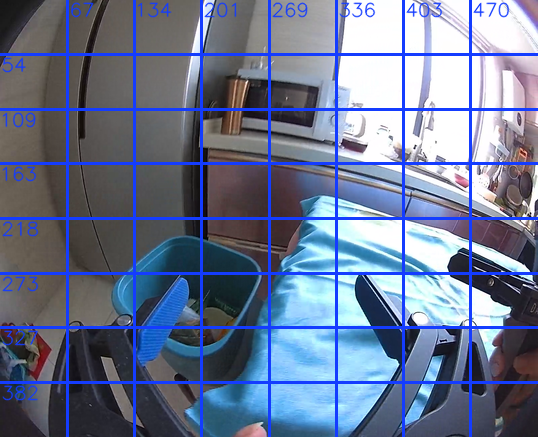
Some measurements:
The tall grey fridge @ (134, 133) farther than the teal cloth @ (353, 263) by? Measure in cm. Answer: That's about 21.5 centimeters.
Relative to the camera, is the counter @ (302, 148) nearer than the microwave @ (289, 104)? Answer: Yes.
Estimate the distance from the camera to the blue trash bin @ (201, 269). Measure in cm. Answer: The blue trash bin @ (201, 269) sits about 34.9 centimeters away.
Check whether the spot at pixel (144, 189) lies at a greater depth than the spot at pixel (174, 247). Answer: Yes.
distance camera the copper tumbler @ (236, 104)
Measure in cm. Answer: The depth is 57.2 centimeters.
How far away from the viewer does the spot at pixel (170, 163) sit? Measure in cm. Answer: Somewhere near 52.7 centimeters.
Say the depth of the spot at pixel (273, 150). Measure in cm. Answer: The camera is 58.6 centimeters from the spot at pixel (273, 150).
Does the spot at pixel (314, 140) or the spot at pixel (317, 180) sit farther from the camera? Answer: The spot at pixel (314, 140), by depth.
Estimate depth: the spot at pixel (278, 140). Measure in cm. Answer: 62.3 centimeters from the camera.
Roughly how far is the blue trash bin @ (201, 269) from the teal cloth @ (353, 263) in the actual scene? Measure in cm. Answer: I'd say 25.4 centimeters.
